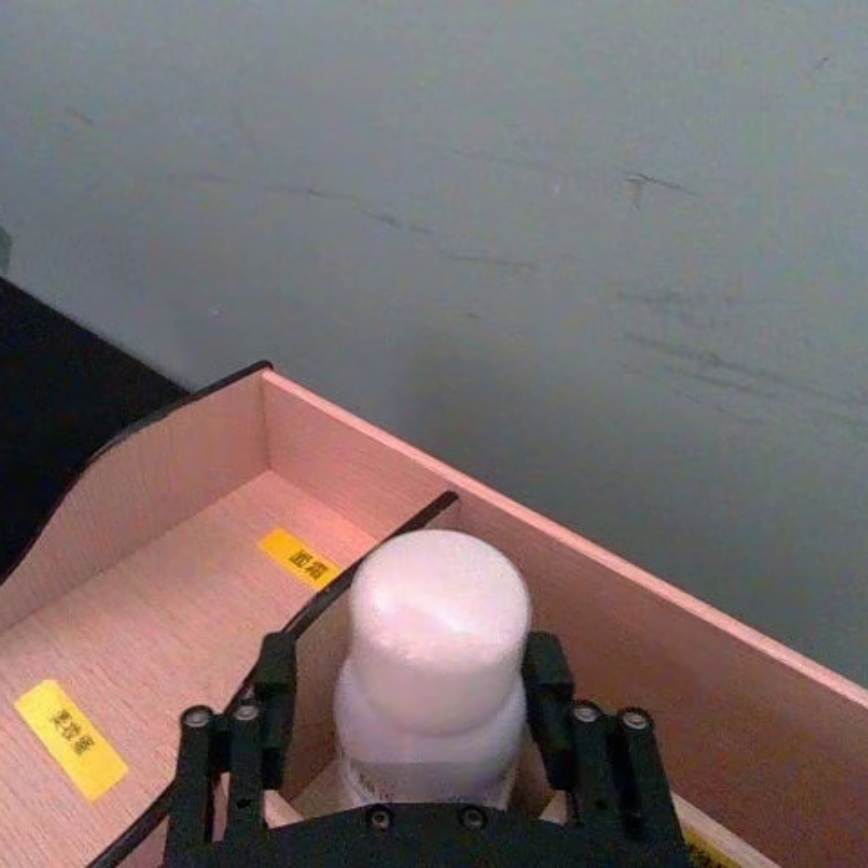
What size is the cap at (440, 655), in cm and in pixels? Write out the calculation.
Real size ≈ 4.2 cm
Edge pixels: (440, 530), (440, 731)
Size in pixels = 731 - 530 = 201 px
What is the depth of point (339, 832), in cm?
10.0
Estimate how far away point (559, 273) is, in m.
0.29
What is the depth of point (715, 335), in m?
0.26
